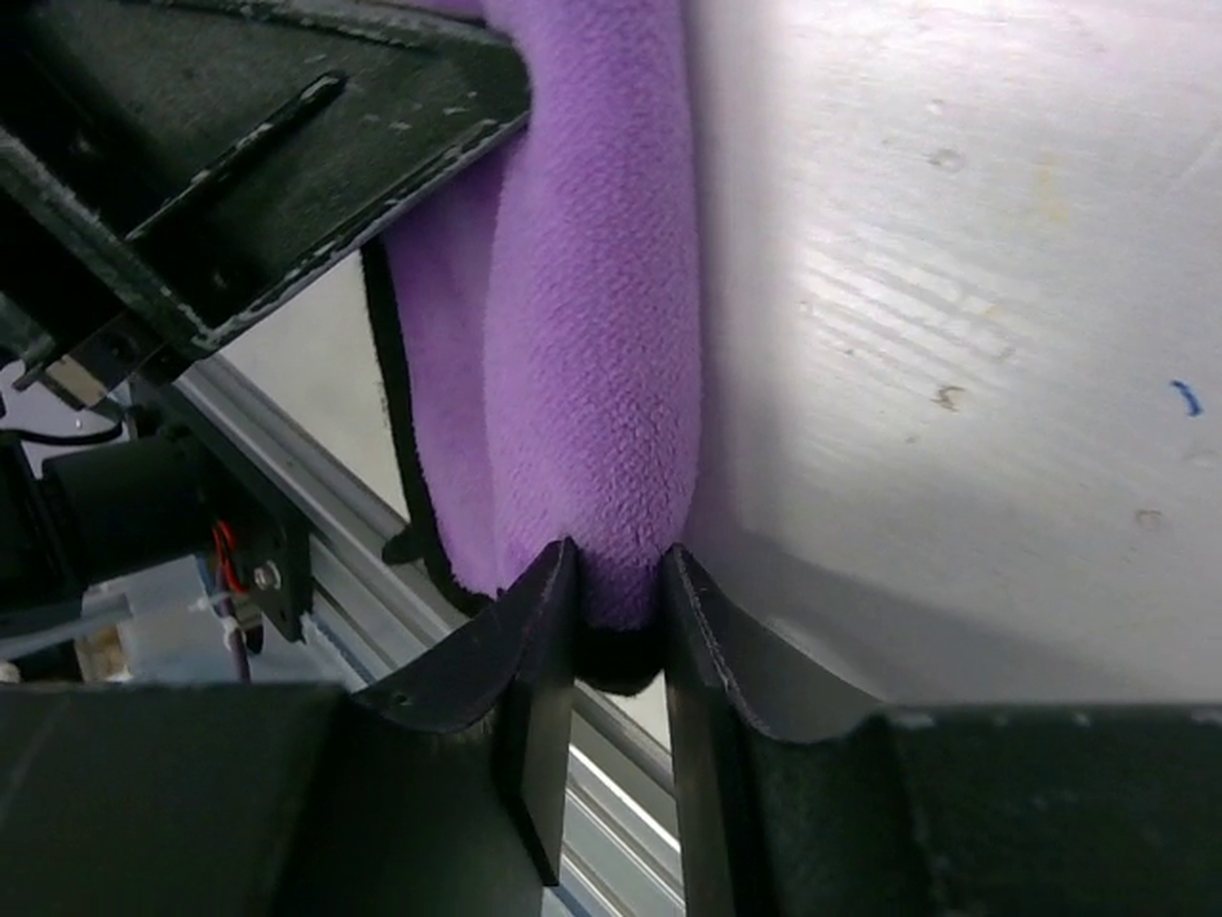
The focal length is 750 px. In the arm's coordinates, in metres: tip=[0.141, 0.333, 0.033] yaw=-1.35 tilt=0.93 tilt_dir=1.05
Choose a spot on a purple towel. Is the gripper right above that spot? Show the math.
Purple towel: pixel (548, 277)
Spot straight below the gripper: (693, 530)
Gap right in the picture ≈ -0.007 m
Gap up in the picture ≈ 0.054 m
Picture right, in the arm's axes = (cos(yaw), sin(yaw)) = (cos(-1.35), sin(-1.35)) = (0.219, -0.976)
Picture up, in the arm's axes = (-sin(yaw), cos(yaw)) = (0.976, 0.219)
Move = gap right × picture right + gap up × picture up = -0.007 × (0.219, -0.976) + 0.054 × (0.976, 0.219) = (0.051, 0.019) m
Target = tip + move = (0.141, 0.333) + (0.051, 0.019) = (0.192, 0.352) m
Length of the move = √(0.051² + 0.019²) = 0.054 m
Lined up (within 0.02 m)? 0.054 ≥ 0.02, so no
